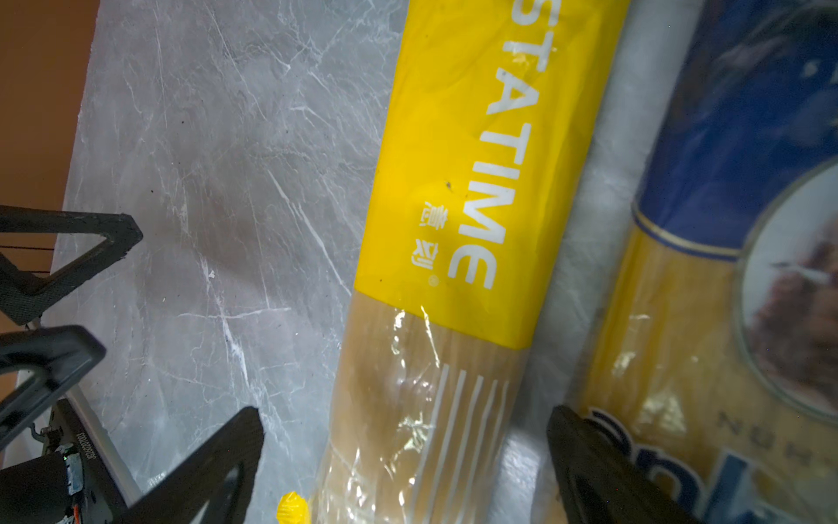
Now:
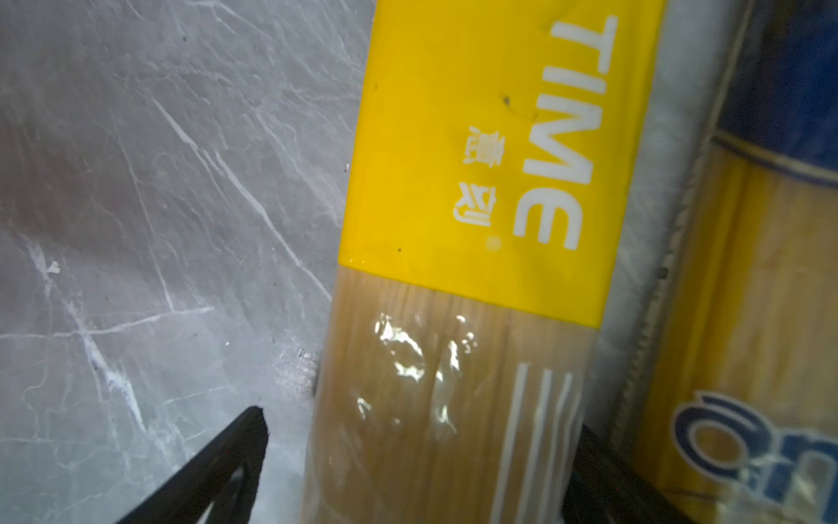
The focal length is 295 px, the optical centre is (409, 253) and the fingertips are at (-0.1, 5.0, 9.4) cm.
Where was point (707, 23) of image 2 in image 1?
[653, 100]
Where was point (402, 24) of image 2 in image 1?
[395, 132]
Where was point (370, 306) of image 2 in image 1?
[364, 316]
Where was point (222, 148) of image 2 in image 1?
[302, 202]
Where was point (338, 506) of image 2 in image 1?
[337, 444]
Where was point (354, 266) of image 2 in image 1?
[357, 288]
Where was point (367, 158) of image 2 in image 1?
[371, 218]
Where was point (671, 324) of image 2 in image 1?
[591, 354]
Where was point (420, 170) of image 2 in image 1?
[395, 229]
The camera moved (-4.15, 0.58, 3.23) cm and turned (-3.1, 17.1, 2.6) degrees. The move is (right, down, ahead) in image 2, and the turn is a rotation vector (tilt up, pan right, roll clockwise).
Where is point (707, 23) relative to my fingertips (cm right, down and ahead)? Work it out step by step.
Match in image 1: (653, 100)
Lens distortion: small
Corrected for the turn = (653, 100) rotated by (3.1, -17.1, -2.6) degrees = (529, 99)
Shift in x = 529 - 707 = -178 px
Pixels from centre = 529 - 409 = 120 px
Depth = (focal length * move right - pixels from centre * move ahead) / shift = (295 * (-4.15) - 120 * 3.23) / (-178) = (-1224.25 - 387.6) / (-178) = -1611.85 / (-178) = 9.1 cm
Right of the camera: about 9.3 cm
Down from the camera: about -6.6 cm
From the fingertips = (right, down, depth) - fingertips = (9.3, -6.6, 9.1) - (-0.1, 5.0, 9.4) = (9.4, -11.6, -0.3) cm
If I closed now, would that point be between the fingertips? no
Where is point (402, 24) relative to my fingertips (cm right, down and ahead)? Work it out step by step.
Match in image 1: (395, 132)
Lens distortion: small
Corrected for the turn = (395, 132) rotated by (3.1, -17.1, -2.6) degrees = (295, 107)
Shift in x = 295 - 402 = -107 px
Pixels from centre = 295 - 409 = -114 px
Depth = (focal length * move right - pixels from centre * move ahead) / shift = (295 * (-4.15) - (-114) * 3.23) / (-107) = (-1224.25 - (-368.22)) / (-107) = -856.03 / (-107) = 8.0 cm
Right of the camera: about -0.2 cm
Down from the camera: about -5.8 cm
From the fingertips = (right, down, depth) - fingertips = (-0.2, -5.8, 8.0) - (-0.1, 5.0, 9.4) = (-0.1, -10.8, -1.4) cm
If I closed now, would that point be between the fingertips? no
